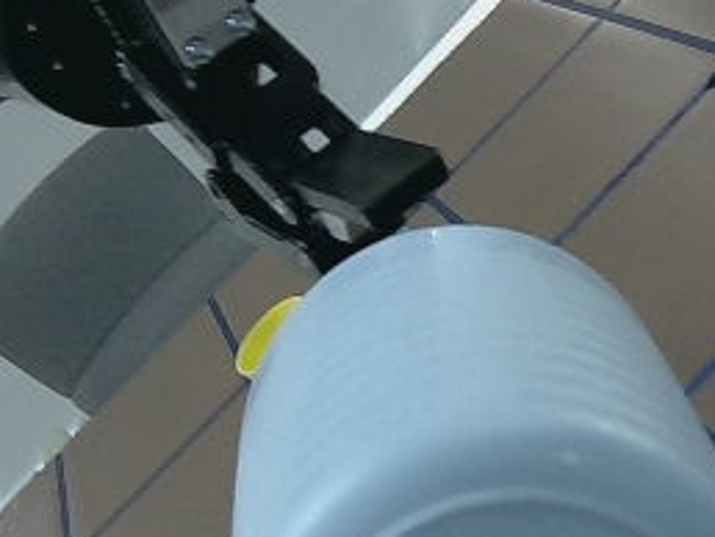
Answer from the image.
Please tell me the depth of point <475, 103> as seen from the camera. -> 1.268 m
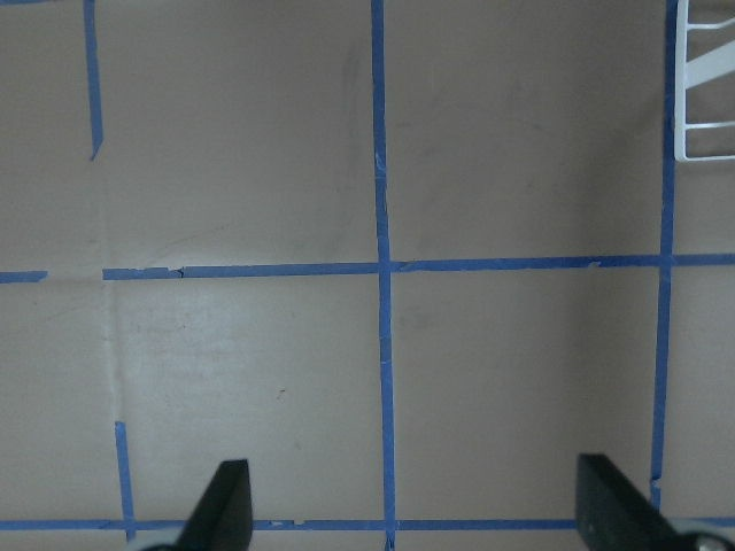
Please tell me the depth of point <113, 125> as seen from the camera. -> 0.460 m
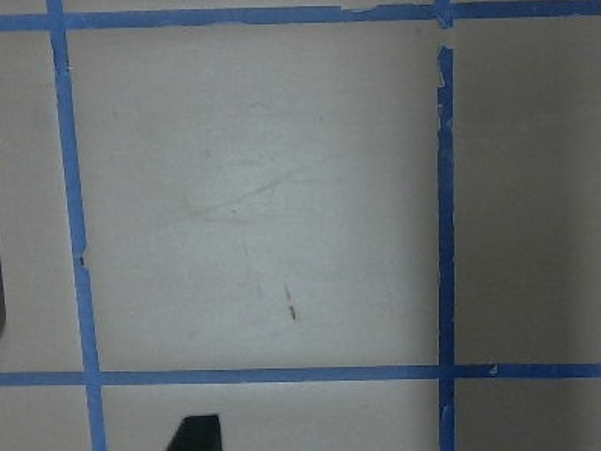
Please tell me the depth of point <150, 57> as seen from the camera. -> 0.451 m
